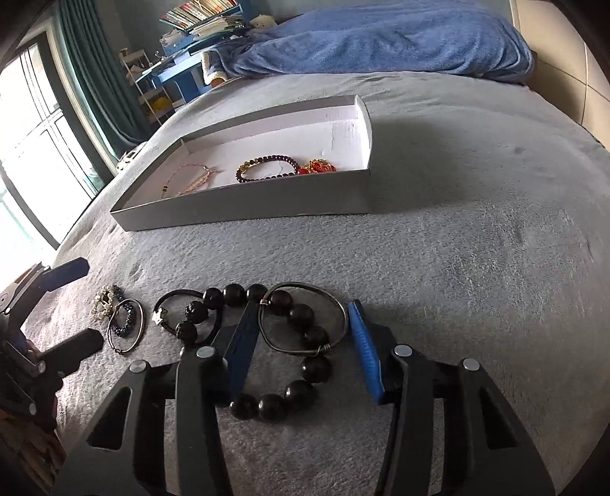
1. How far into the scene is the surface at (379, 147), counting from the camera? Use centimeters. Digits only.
22
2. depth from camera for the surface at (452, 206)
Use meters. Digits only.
0.15
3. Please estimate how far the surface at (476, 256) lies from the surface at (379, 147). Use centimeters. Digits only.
16
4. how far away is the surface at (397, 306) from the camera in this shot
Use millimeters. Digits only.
116
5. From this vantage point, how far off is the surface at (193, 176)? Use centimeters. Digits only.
28
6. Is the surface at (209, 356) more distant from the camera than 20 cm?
No
